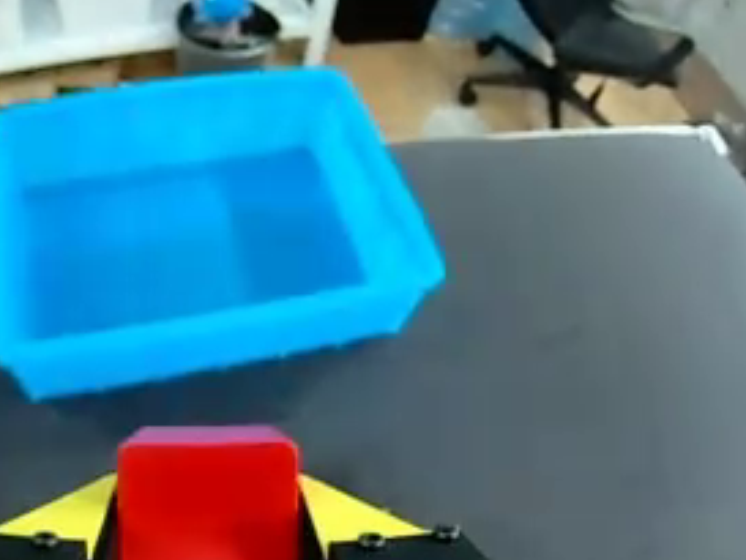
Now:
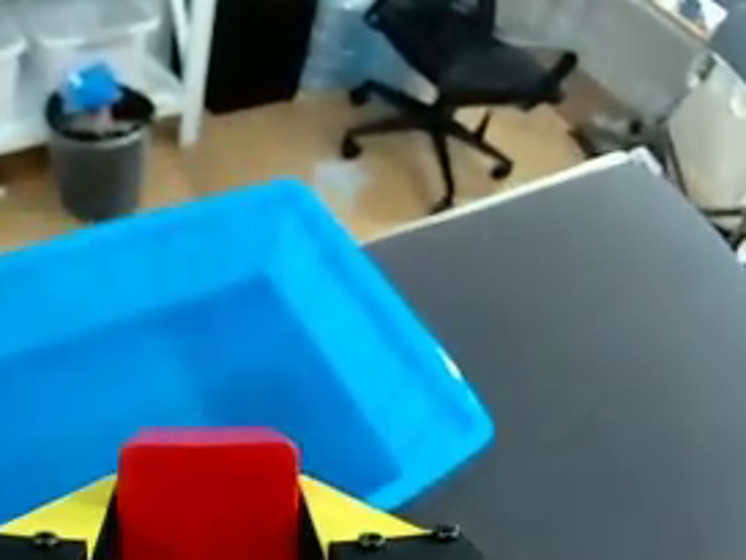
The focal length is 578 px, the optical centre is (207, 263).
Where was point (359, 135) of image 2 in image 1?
[478, 84]
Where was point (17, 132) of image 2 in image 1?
[149, 34]
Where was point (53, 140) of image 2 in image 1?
[182, 45]
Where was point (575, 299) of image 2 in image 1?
[595, 234]
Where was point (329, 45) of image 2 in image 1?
out of view
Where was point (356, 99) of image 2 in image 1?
[482, 51]
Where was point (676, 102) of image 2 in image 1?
out of view
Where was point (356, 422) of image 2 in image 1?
[358, 274]
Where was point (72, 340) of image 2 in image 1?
[146, 173]
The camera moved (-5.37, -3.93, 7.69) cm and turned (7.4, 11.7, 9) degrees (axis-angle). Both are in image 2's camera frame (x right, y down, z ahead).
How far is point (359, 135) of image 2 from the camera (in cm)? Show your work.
Match in image 1: (478, 84)
Lens distortion: too large to triangulate
Depth ≈ 166.4 cm
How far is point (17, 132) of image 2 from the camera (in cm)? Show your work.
Match in image 1: (149, 34)
Lens distortion: too large to triangulate
Depth ≈ 129.9 cm
